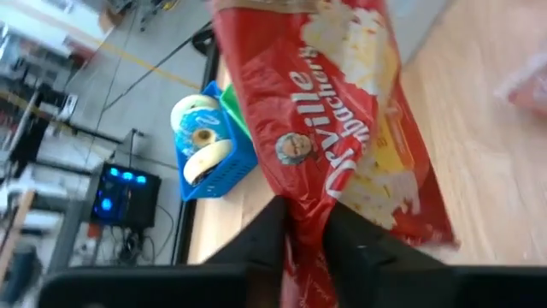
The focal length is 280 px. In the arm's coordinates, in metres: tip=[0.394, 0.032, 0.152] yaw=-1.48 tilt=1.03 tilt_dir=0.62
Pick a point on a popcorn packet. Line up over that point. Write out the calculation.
Popcorn packet: pixel (310, 54)
Where the gripper would land: (301, 205)
Offset right in the picture ≈ 0.022 m
Offset up in the picture ≈ 0.051 m
Picture right, in the arm's axes = (cos(yaw), sin(yaw)) = (cos(-1.48), sin(-1.48)) = (0.091, -0.996)
Picture up, in the arm's axes = (-sin(yaw), cos(yaw)) = (0.996, 0.091)
Move = offset right * picture right + offset up * picture up = 0.022 * (0.091, -0.996) + 0.051 * (0.996, 0.091) = (0.053, -0.017) m
New position = tip + move = (0.394, 0.032) + (0.053, -0.017) = (0.447, 0.015) m
Length of the move = sqrt(0.053^2 + (-0.017)^2) = 0.056 m
Lined up to begin with (within 0.02 m)? 0.056 >= 0.02, so no
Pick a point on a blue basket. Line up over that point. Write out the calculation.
Blue basket: pixel (238, 163)
Where the gripper would land: (301, 205)
Offset right in the picture ≈ -0.180 m
Offset up in the picture ≈ 0.123 m
Picture right, in the arm's axes = (cos(yaw), sin(yaw)) = (cos(-1.48), sin(-1.48)) = (0.091, -0.996)
Picture up, in the arm's axes = (-sin(yaw), cos(yaw)) = (0.996, 0.091)
Move = offset right * picture right + offset up * picture up = -0.180 * (0.091, -0.996) + 0.123 * (0.996, 0.091) = (0.106, 0.190) m
New position = tip + move = (0.394, 0.032) + (0.106, 0.190) = (0.500, 0.222) m
Length of the move = sqrt(0.106^2 + 0.190^2) = 0.218 m
Lined up to begin with (within 0.02 m)? 0.218 >= 0.02, so no
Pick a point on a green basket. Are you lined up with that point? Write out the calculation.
Green basket: pixel (228, 98)
Where the gripper would land: (301, 205)
Offset right in the picture ≈ -0.184 m
Offset up in the picture ≈ 0.217 m
Picture right, in the arm's axes = (cos(yaw), sin(yaw)) = (cos(-1.48), sin(-1.48)) = (0.091, -0.996)
Picture up, in the arm's axes = (-sin(yaw), cos(yaw)) = (0.996, 0.091)
Move = offset right * picture right + offset up * picture up = -0.184 * (0.091, -0.996) + 0.217 * (0.996, 0.091) = (0.199, 0.203) m
New position = tip + move = (0.394, 0.032) + (0.199, 0.203) = (0.593, 0.235) m
Length of the move = sqrt(0.199^2 + 0.203^2) = 0.284 m
Lined up (within 0.02 m)? 0.284 >= 0.02, so no
